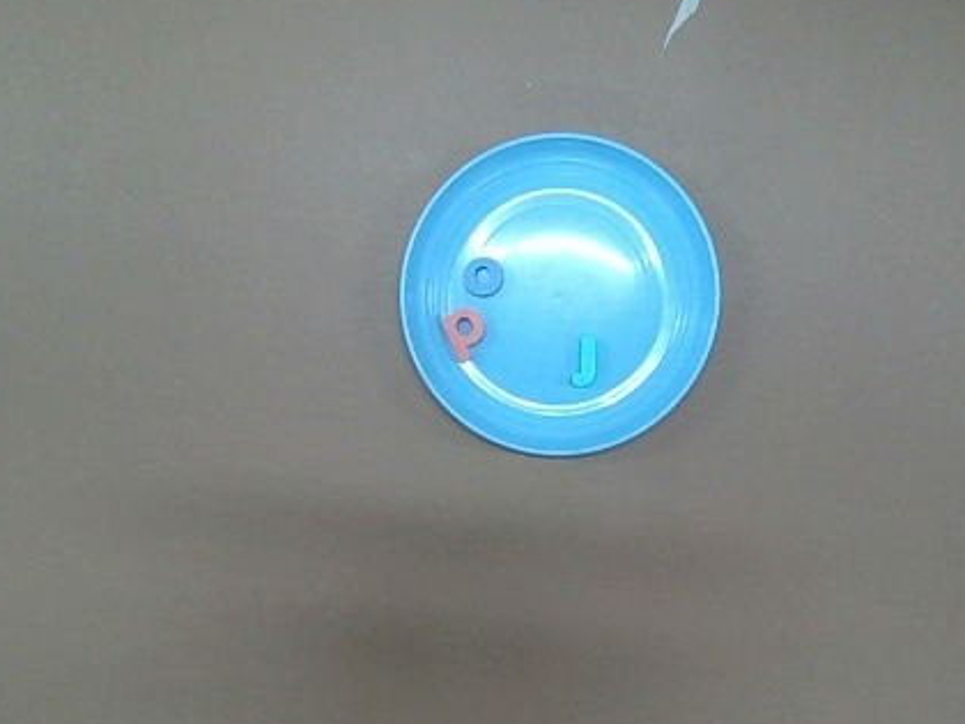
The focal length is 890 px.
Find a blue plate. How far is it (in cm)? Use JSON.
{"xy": [561, 288], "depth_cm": 56.6}
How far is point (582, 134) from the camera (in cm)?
54.2
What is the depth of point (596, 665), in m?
0.601
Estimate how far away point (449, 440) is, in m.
0.584
